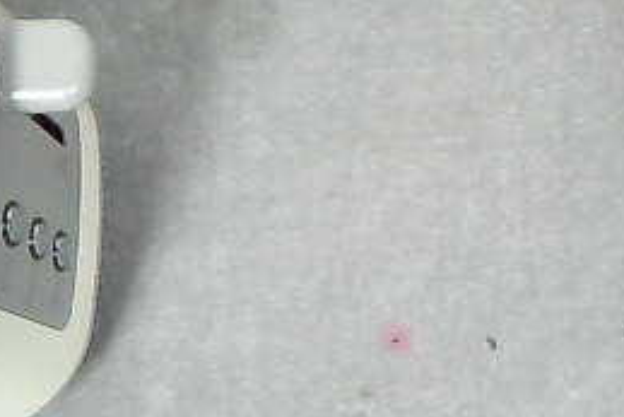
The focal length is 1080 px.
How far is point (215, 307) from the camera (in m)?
0.426
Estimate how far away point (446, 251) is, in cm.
42.2
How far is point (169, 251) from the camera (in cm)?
43.2
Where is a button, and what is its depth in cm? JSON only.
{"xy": [42, 66], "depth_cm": 30.5}
